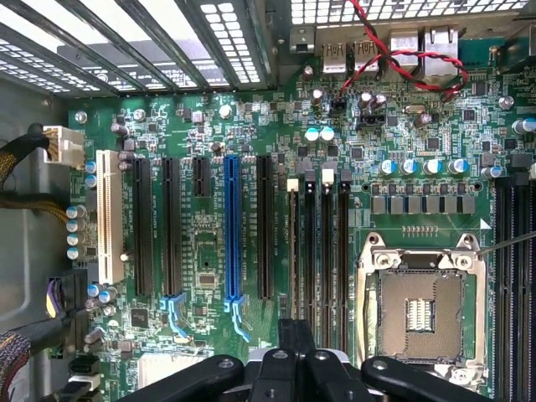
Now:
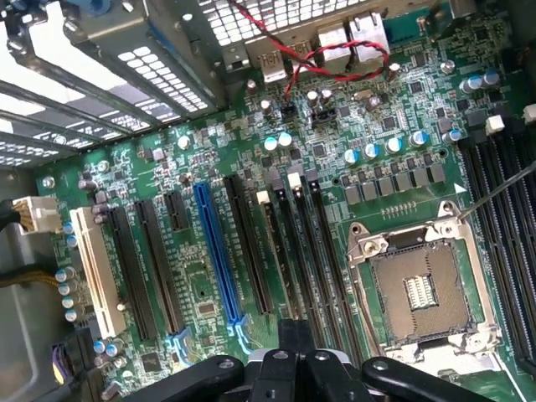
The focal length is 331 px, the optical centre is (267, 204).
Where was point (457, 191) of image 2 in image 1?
[482, 227]
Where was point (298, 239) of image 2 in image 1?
[314, 235]
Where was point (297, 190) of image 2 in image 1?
[327, 187]
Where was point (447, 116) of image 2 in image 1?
[492, 152]
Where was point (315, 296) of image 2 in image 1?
[316, 294]
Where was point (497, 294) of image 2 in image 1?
[494, 336]
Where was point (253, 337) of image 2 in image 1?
[245, 318]
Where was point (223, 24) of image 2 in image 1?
[303, 2]
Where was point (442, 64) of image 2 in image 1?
[501, 99]
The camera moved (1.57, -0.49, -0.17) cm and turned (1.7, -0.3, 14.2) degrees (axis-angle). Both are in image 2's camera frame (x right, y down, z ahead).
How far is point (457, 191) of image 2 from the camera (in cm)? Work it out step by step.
Match in image 1: (482, 227)
Lens distortion: small
With the camera's turn undone = (482, 227) rotated by (-1.7, 0.3, -14.2) degrees = (485, 183)
Disparity in x = 485 - 457 = 28 px
Pixels from centre = 485 - 267 = 218 px
Depth = (focal length * move right - pixels from centre * move ahead) / disparity = (331 * 1.57 - 218 * (-0.17)) / 28 = (519.67 - (-37.06)) / 28 = 556.73 / 28 = 19.9 cm
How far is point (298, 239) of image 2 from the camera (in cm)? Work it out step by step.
Match in image 1: (314, 235)
Lens distortion: small
With the camera's turn undone = (314, 235) rotated by (-1.7, 0.3, -14.2) degrees = (323, 232)
Disparity in x = 323 - 298 = 25 px
Pixels from centre = 323 - 267 = 56 px
Depth = (focal length * move right - pixels from centre * move ahead) / disparity = (331 * 1.57 - 56 * (-0.17)) / 25 = (519.67 - (-9.52)) / 25 = 529.19 / 25 = 21.2 cm
